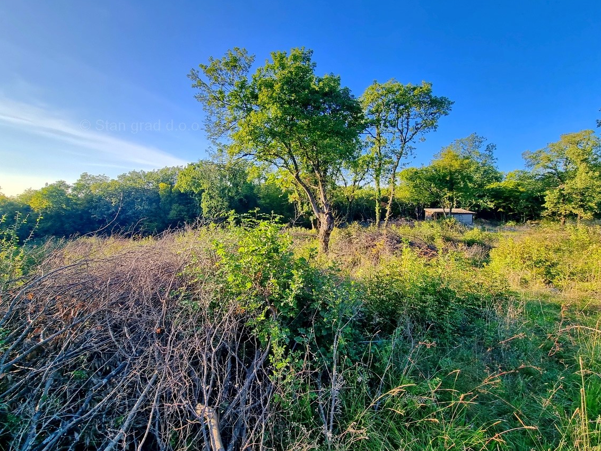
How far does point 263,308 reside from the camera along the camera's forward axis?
247 centimetres

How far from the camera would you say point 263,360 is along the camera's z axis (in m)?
2.19

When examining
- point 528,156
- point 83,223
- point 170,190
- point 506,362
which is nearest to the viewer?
point 506,362

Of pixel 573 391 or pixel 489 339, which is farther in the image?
pixel 489 339

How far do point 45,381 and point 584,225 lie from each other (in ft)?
37.6

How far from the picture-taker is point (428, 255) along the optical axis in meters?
6.42

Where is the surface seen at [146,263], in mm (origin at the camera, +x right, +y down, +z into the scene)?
(-2022, 510, 3177)

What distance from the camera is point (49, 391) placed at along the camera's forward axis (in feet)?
6.03

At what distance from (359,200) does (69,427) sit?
2049 centimetres

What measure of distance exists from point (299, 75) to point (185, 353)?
907 cm

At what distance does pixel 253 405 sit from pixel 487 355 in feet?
9.44

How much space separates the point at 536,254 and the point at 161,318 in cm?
850

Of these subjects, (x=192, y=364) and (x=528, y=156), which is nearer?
(x=192, y=364)

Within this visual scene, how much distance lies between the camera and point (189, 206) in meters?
21.4

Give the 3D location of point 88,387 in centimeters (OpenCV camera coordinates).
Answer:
(-171, 131, 193)

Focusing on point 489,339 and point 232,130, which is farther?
point 232,130

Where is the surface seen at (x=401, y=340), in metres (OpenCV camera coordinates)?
(1.13, 1.28, 2.70)

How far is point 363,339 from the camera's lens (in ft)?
8.74

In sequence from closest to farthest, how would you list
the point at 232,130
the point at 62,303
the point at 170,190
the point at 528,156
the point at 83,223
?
the point at 62,303 < the point at 232,130 < the point at 83,223 < the point at 170,190 < the point at 528,156

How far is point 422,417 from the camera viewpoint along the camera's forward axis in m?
2.02

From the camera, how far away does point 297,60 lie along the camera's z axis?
29.3ft

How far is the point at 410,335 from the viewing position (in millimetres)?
2644

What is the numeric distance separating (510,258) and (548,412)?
5828mm
